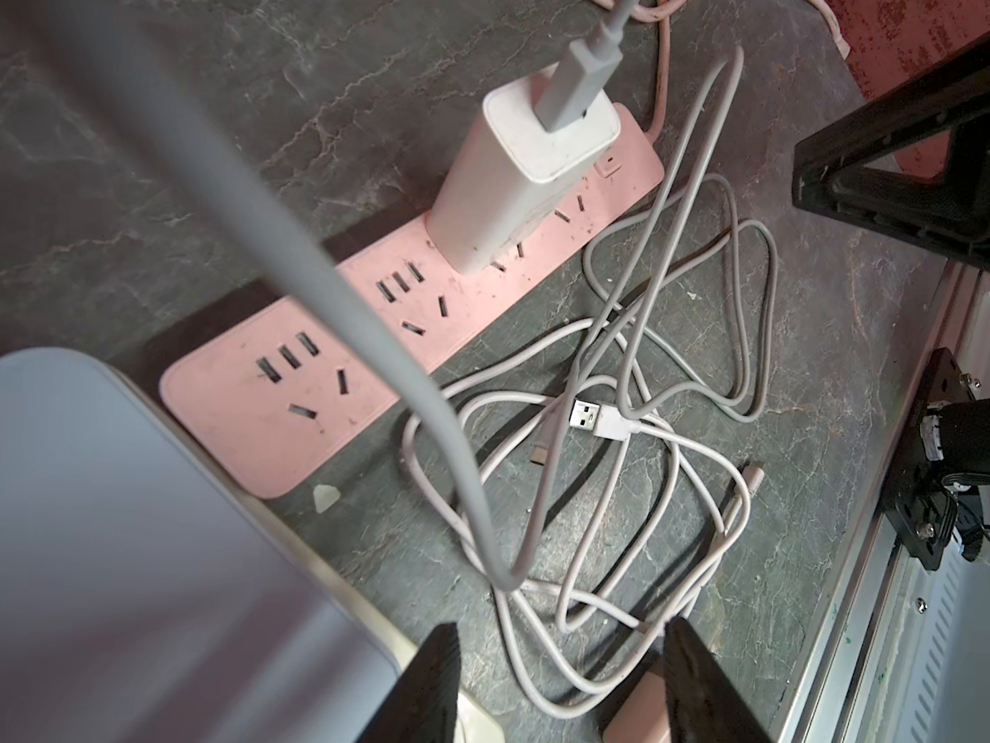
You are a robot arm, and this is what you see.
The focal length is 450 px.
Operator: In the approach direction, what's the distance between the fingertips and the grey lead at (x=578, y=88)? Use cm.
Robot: 7.3 centimeters
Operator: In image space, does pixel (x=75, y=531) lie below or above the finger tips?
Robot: Above
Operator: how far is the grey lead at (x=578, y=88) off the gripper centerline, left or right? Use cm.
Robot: Right 0.4 centimeters
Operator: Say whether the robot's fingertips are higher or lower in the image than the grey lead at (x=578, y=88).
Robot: Lower
